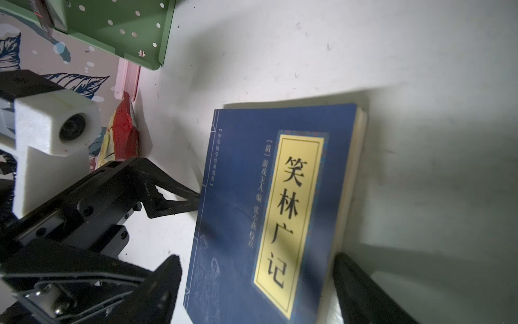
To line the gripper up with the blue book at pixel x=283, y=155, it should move 14 mm to the right and 44 mm up.
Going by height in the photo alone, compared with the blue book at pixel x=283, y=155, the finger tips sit lower.
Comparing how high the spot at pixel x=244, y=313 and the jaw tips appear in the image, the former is lower.
